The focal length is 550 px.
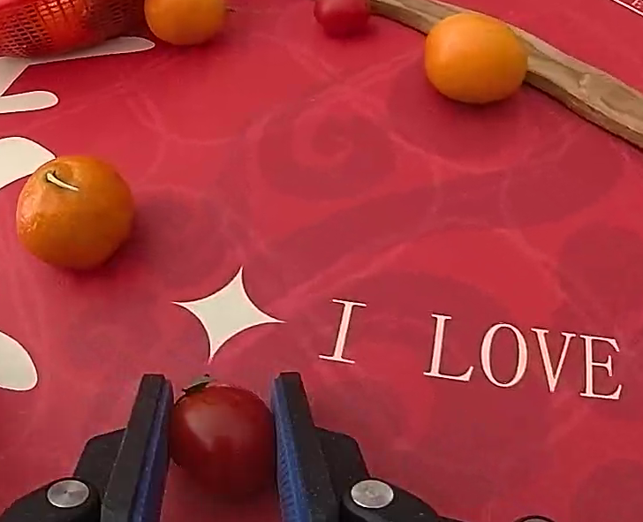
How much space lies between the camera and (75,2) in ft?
0.63

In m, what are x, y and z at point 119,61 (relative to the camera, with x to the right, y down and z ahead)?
(-0.088, -0.091, 0.221)

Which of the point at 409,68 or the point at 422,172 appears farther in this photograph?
the point at 409,68

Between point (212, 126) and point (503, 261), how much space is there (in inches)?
4.33

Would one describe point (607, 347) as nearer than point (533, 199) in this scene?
Yes

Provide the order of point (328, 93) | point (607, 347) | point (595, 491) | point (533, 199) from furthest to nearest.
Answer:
1. point (328, 93)
2. point (533, 199)
3. point (607, 347)
4. point (595, 491)

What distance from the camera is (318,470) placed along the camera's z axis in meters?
0.08

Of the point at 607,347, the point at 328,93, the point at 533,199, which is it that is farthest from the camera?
the point at 328,93

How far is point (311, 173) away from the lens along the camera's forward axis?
0.567ft

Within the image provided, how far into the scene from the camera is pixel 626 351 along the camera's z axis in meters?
0.13

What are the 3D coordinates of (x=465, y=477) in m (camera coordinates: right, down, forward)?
(0.035, 0.050, 0.117)

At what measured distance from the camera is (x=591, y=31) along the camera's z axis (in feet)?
0.73

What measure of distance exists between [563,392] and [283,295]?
79 mm

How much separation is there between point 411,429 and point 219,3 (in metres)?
0.18

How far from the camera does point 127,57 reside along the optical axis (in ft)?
0.73

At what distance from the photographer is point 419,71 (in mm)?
203

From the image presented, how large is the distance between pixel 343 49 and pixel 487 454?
16.4cm

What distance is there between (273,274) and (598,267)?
3.80 inches

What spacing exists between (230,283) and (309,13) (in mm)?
147

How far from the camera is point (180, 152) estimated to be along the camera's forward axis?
182 millimetres

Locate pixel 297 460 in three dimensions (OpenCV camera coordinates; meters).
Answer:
(-0.003, 0.033, 0.087)

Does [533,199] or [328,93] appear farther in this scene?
[328,93]

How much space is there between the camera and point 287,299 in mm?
146
